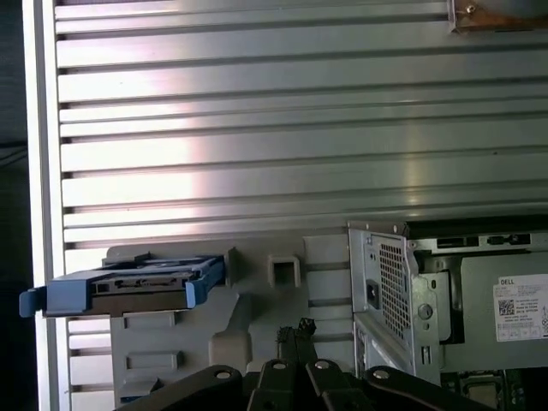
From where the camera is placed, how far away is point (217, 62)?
0.382 m

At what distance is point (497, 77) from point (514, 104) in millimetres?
37

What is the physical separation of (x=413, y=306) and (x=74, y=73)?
1.380 feet

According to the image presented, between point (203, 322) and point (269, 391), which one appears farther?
point (203, 322)

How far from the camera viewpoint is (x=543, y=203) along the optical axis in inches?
15.02

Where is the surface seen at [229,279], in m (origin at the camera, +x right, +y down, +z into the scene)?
(-0.044, 0.069, 0.333)

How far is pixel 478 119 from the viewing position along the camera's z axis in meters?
0.383

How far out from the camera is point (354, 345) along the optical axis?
1.230 ft

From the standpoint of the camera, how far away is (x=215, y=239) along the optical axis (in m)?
0.378

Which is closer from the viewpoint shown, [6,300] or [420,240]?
[420,240]

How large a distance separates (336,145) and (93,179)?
0.276m

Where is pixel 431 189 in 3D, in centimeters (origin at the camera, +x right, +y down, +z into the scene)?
(17.7, -2.2, 38.1)

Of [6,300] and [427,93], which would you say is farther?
[6,300]

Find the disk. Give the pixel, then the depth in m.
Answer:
(129,288), 0.224 m

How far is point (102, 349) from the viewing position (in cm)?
37.4

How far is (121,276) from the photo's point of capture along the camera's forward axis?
237 millimetres

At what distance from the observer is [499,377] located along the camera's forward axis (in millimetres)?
356

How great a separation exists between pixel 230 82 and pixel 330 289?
25.8cm
